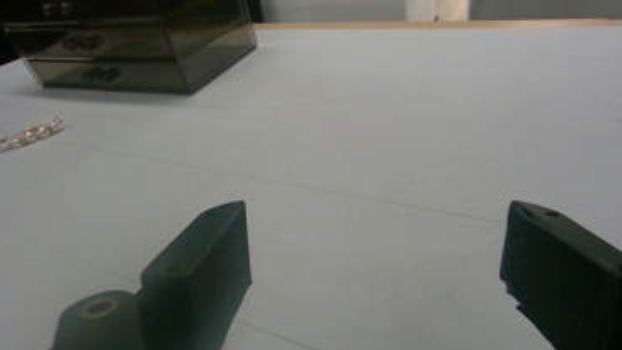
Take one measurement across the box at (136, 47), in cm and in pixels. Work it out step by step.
Physical size ≈ 26.2 cm
Endpoints: (14, 47), (254, 47)
Apparent size = 254 − 14 = 240 px
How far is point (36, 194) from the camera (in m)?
0.262
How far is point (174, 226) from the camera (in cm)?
21.7
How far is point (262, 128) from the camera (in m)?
0.294
